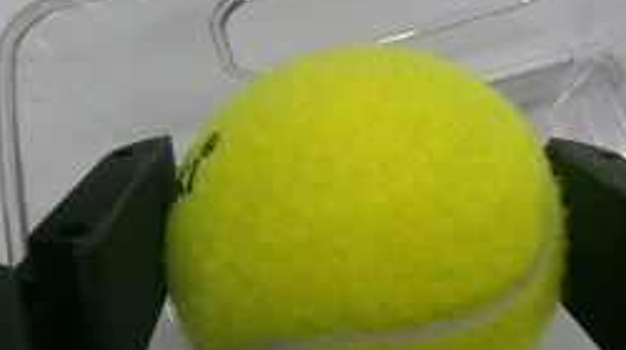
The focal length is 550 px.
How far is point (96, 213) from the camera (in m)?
0.080
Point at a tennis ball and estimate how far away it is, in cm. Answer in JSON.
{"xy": [364, 248], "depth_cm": 7.8}
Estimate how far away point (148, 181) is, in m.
0.094
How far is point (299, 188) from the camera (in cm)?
8.1
